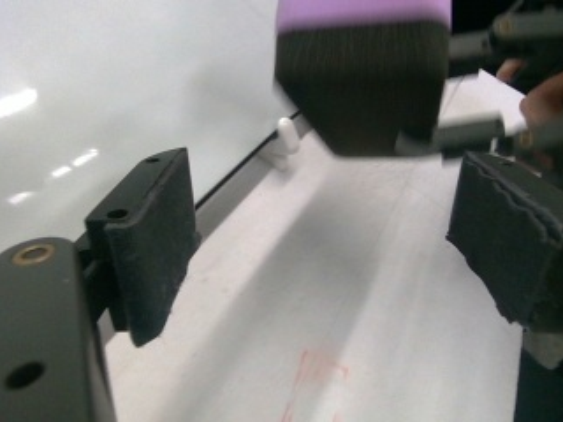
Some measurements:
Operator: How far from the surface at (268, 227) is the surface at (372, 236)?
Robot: 6.9 centimeters
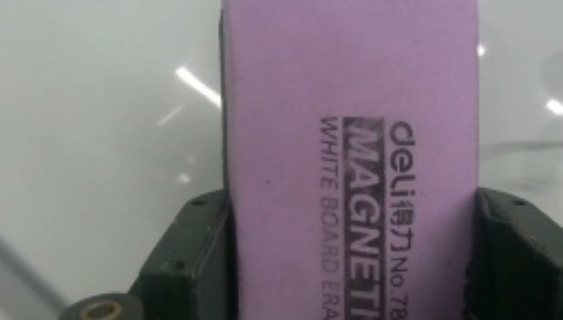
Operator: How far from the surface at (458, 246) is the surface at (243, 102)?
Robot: 4.9 centimeters
